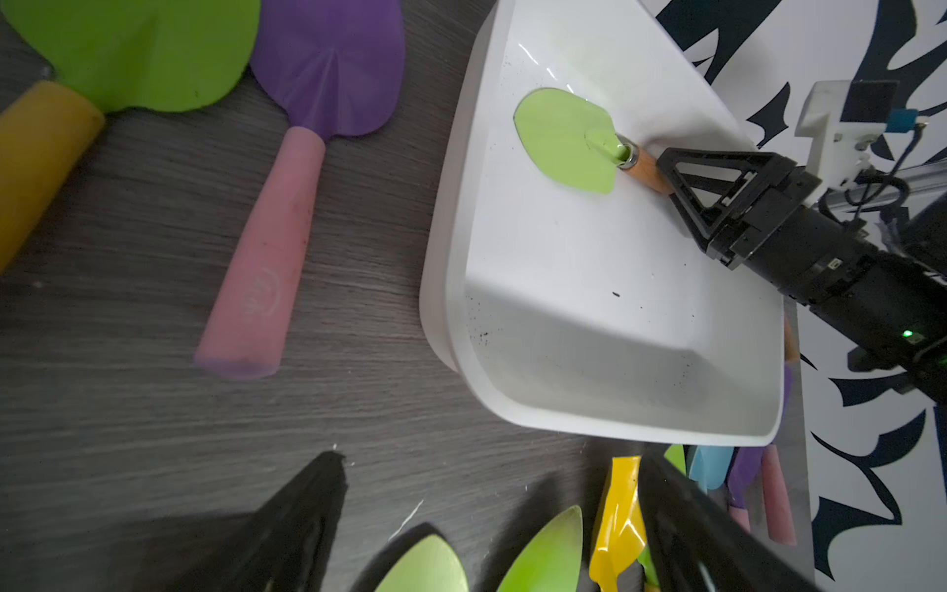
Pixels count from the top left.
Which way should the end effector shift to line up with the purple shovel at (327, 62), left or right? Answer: Left
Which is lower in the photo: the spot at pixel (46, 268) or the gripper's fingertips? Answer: The gripper's fingertips
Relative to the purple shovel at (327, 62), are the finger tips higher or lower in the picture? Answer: Lower
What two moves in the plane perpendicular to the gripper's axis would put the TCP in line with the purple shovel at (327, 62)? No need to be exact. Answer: Left 8 cm, up 11 cm
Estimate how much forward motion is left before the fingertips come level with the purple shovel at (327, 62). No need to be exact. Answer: 13 cm
